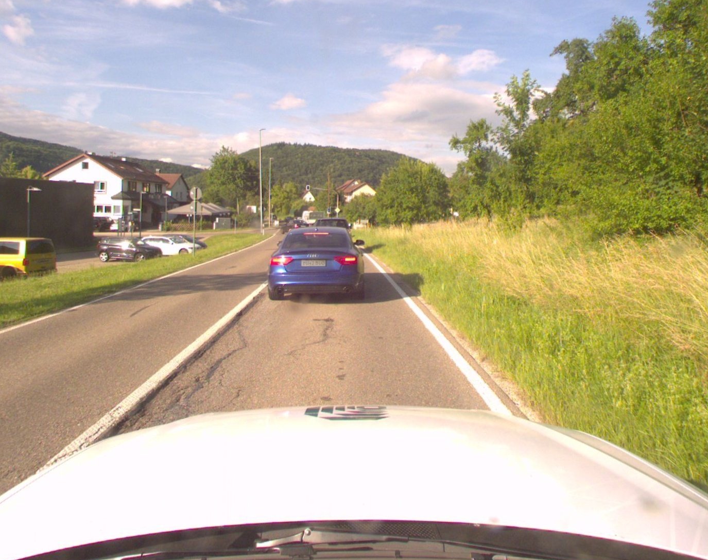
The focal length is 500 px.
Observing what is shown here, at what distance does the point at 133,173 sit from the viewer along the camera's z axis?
72378 millimetres

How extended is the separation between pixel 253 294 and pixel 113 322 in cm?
319

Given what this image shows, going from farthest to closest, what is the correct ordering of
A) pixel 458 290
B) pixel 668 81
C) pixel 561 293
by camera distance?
pixel 668 81 → pixel 458 290 → pixel 561 293

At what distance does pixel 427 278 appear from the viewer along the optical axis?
37.9 feet

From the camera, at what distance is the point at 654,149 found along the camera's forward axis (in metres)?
11.3

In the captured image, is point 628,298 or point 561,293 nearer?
point 628,298

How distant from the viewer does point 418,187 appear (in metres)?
40.9

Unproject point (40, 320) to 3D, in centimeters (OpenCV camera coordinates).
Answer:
(-488, 60, 775)

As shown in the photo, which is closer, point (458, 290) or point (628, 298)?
point (628, 298)

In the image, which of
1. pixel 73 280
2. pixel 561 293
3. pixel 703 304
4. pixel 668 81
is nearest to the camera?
pixel 703 304

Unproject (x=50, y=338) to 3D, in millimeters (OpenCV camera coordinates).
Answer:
(-3955, 734, 6510)

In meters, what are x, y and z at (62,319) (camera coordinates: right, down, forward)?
(-4.60, 0.59, 7.86)

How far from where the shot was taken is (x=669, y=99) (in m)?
10.5

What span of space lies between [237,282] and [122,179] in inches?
2440

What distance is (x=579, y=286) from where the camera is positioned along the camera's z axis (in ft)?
23.1

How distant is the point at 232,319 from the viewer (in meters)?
7.75

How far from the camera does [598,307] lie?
6744 mm

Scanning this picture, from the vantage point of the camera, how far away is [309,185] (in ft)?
247

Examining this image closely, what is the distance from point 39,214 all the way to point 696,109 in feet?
140

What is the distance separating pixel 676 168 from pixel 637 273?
5.50 metres

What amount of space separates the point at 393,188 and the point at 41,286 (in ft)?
104

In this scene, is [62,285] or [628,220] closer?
[628,220]

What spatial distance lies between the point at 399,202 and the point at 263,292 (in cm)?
3155
